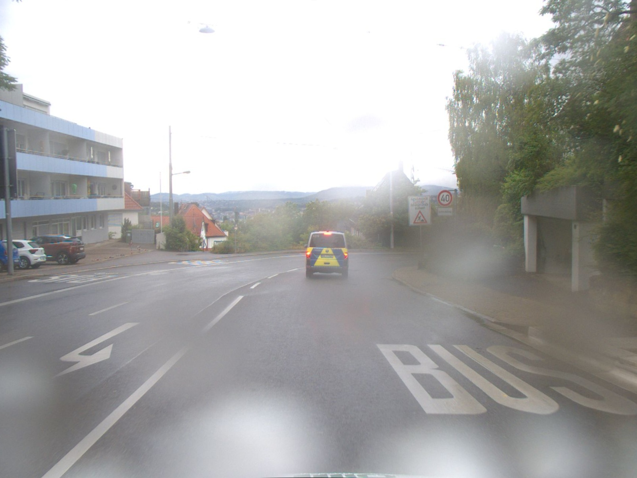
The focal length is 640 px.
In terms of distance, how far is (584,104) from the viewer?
38.6ft

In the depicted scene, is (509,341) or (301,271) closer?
(509,341)

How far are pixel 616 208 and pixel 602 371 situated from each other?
5.56 metres

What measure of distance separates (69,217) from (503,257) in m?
39.3

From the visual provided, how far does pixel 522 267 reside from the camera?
22.4 meters

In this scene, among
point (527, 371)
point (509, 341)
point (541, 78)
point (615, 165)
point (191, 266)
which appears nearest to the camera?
point (527, 371)

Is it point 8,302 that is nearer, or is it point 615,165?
point 615,165

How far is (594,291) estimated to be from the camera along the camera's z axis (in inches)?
502

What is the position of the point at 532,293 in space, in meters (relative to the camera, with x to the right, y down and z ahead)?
(5.59, 1.37, 16.90)

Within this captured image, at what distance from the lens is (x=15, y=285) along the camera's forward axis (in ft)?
71.0

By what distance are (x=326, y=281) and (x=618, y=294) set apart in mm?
13079

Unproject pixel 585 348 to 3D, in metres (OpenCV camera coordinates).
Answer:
(3.66, 1.44, 8.89)

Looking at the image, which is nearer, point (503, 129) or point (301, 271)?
point (301, 271)

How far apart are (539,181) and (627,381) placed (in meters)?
13.7

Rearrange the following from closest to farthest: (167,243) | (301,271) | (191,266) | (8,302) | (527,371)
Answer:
(527,371)
(8,302)
(301,271)
(191,266)
(167,243)

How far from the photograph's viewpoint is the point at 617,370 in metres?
7.80

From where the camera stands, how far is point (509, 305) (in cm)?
1492

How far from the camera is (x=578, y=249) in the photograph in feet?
56.4

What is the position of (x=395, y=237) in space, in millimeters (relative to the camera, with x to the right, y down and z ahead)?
(8422, -169, 70541)

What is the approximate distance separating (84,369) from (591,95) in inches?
361

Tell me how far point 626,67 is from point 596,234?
3331 millimetres

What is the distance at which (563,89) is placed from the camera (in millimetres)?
11080

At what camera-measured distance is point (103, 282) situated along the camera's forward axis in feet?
74.7
